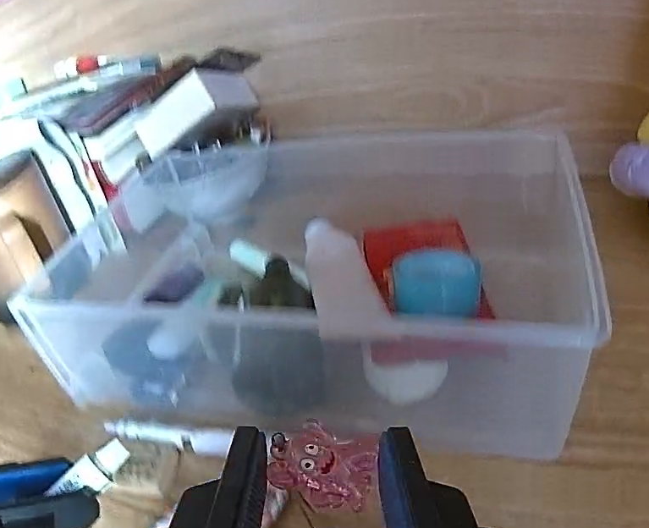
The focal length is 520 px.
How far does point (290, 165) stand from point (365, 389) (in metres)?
0.17

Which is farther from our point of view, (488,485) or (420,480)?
(488,485)

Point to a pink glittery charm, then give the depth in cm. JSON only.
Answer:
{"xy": [317, 461], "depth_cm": 12.0}

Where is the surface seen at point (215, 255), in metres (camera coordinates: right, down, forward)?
(-0.078, -0.007, 0.369)

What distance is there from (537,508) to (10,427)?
11.39 inches

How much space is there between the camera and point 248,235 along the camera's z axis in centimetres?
36.6

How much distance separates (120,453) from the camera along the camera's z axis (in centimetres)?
18.6

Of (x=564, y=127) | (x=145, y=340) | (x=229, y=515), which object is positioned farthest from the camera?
(x=564, y=127)

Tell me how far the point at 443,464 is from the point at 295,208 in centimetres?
19.5

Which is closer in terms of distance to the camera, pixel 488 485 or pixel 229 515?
pixel 229 515

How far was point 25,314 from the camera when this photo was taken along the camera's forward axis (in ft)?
0.74

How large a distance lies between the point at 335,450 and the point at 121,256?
0.23 meters

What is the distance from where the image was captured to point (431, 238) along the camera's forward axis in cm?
27.7

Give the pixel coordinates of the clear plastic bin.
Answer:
[572, 297]

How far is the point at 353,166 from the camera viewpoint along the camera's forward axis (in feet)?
1.01

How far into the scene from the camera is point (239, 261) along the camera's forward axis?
0.33m

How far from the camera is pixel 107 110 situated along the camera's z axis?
1.208 feet

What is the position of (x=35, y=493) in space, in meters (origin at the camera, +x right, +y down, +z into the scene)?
(-0.116, 0.089, 0.172)

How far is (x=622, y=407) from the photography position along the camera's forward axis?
198 mm
